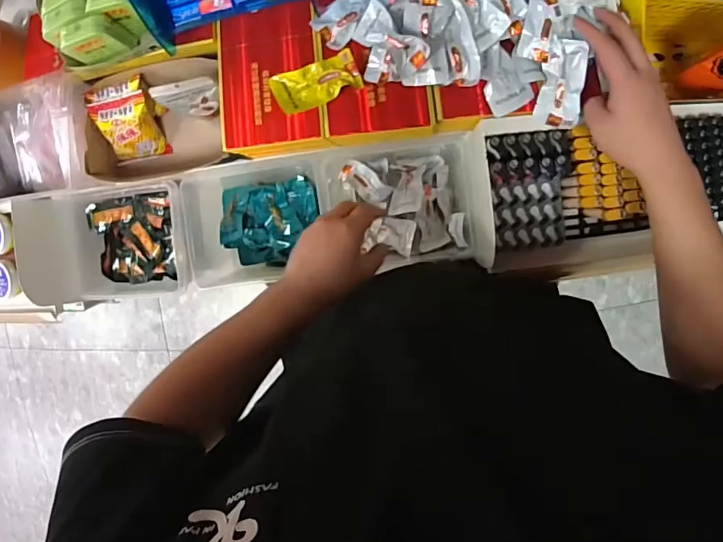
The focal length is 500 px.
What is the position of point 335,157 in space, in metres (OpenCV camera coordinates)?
(-0.033, -0.144, 0.620)

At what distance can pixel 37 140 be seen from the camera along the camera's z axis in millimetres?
508

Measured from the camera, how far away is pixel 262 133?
48.0 cm

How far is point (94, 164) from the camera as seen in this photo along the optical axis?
1.791ft

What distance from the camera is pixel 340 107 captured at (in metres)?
0.472

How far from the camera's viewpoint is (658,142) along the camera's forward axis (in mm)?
350

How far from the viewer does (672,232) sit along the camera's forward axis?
1.121ft

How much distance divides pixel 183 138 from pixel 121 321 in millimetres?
1121

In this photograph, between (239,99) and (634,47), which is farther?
(239,99)

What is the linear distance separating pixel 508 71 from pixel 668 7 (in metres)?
0.201

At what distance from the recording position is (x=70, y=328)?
150.6 cm

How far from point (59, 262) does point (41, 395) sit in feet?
4.144

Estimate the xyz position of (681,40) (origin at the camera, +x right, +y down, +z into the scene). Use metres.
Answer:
(0.405, -0.276, 0.477)

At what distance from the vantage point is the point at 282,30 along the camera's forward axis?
1.530 ft

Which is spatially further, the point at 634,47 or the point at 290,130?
the point at 290,130

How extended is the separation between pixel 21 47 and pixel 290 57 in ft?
1.177

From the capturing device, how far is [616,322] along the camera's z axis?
4.412ft

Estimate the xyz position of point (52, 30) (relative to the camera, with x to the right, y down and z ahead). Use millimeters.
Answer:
(-320, -238, 394)

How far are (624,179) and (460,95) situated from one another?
18.5 cm

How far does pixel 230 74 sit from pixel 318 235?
0.633ft
